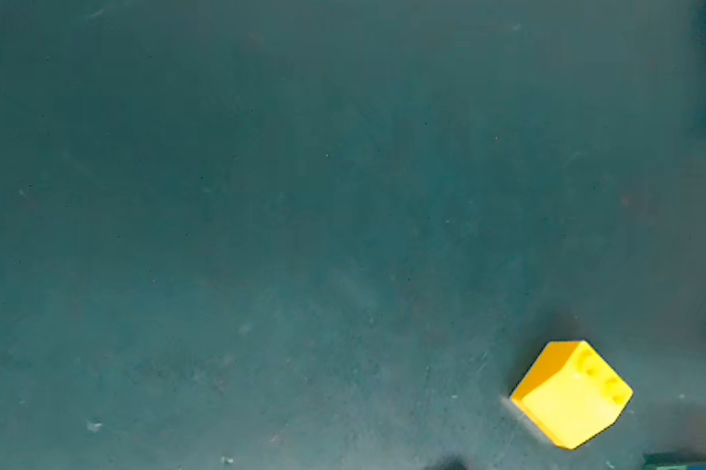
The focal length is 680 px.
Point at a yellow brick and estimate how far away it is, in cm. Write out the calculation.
Location: (573, 397)
Edges: (537, 360), (605, 428)
Apparent size = √((605 - 537)² + (428 - 360)²) = 96 px
True size ≈ 3.8 cm
Depth = focal length · true size / apparent size = 680 · 3.8 / 96 = 26.9 cm
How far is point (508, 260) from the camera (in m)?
0.297
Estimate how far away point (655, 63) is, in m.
0.323
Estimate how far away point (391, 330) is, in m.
0.280
